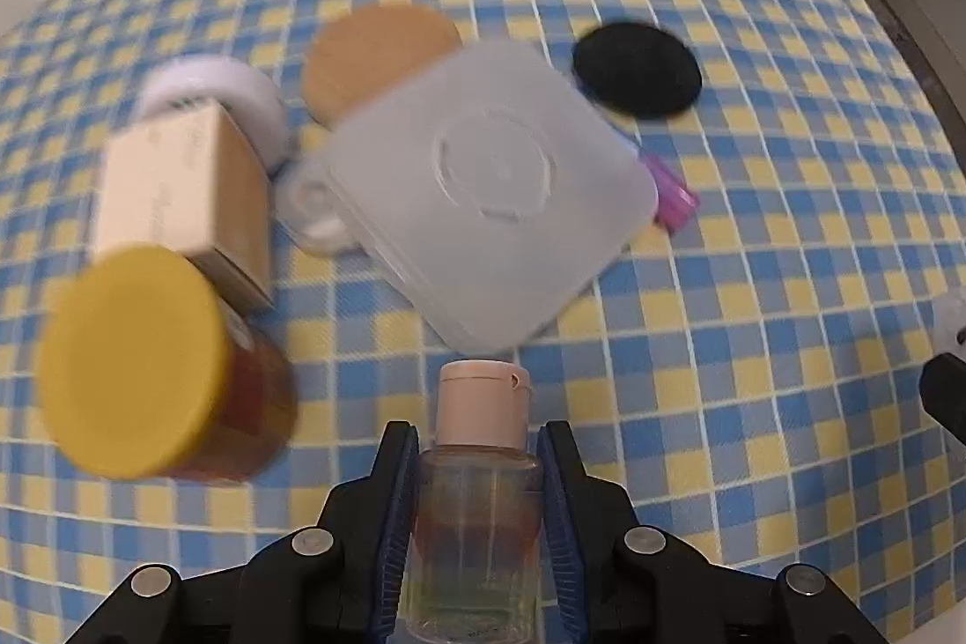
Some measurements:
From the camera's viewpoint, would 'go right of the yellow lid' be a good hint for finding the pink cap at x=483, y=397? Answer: yes
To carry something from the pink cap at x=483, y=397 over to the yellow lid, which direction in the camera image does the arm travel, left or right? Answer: left
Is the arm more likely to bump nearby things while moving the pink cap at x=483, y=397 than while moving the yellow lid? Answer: no
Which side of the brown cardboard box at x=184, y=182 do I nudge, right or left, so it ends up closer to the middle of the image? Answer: left
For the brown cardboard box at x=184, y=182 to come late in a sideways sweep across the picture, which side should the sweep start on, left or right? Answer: right
